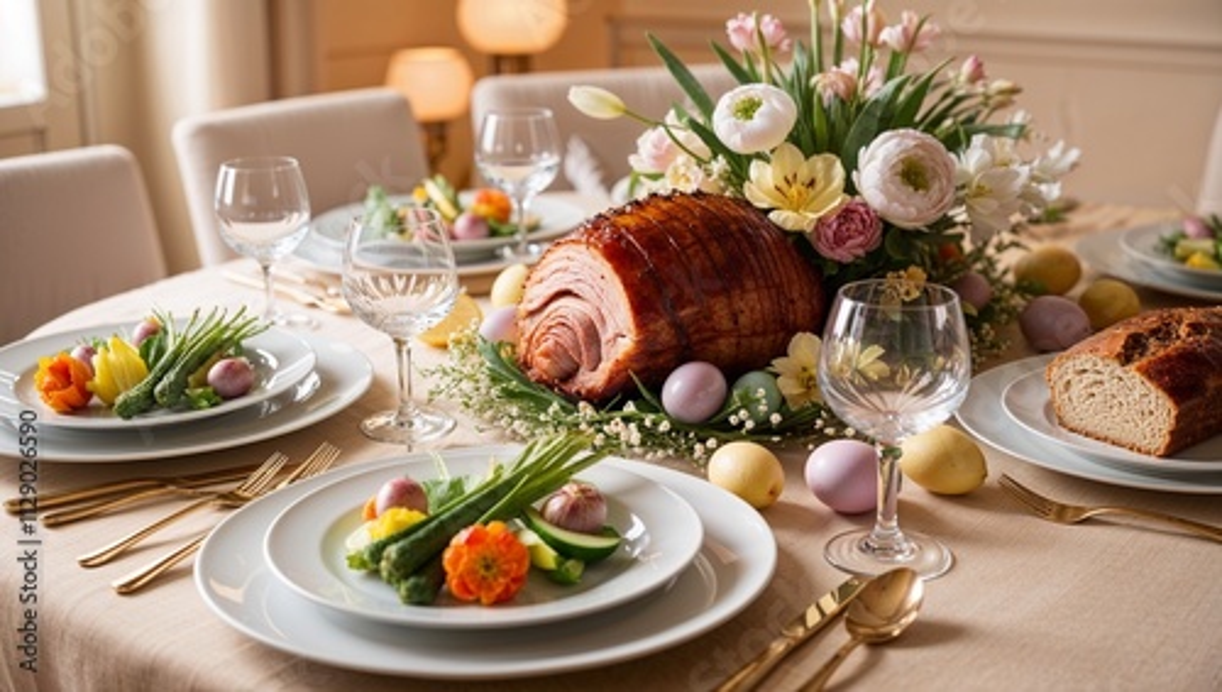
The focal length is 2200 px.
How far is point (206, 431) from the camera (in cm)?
135.9
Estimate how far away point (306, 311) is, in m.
1.669
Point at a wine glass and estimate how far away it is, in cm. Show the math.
Location: (893, 402)
Edges: (885, 570), (898, 282)
Size in pixels = √((898 − 885)² + (570 − 282)²) = 288 px
Actual size ≈ 15.3 cm
Depth = focal length × actual size ÷ size in pixels = 2200 × 15.3 ÷ 288 = 116.9 cm
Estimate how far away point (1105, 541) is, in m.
1.240
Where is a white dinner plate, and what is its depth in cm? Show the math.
Location: (494, 649)
Edges: (211, 605), (768, 580)
Size in pixels = √((768 − 211)² + (605 − 580)²) = 558 px
Actual size ≈ 28.2 cm
Depth = focal length × actual size ÷ size in pixels = 2200 × 28.2 ÷ 558 = 111.2 cm
